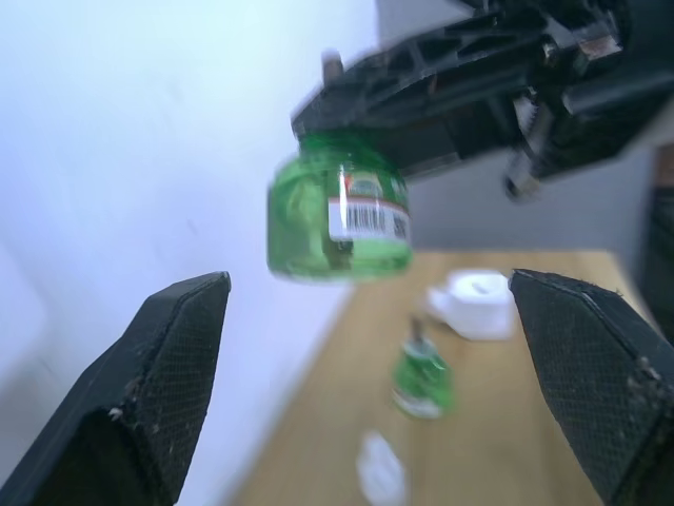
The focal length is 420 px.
camera-to-white rounded heater near (472, 304) distance	383mm.
the surface at (457, 148) camera range	130mm.
distant one of the surface at (361, 209), the surface at (164, 326)	The surface at (361, 209).
farther object (the surface at (638, 115) | the surface at (397, 466))	The surface at (397, 466).
the surface at (503, 63) depth value	102mm.
camera-to-surface at (482, 99) distance	107mm.
dist the surface at (361, 209) to the white rounded heater near (472, 304)	302mm.
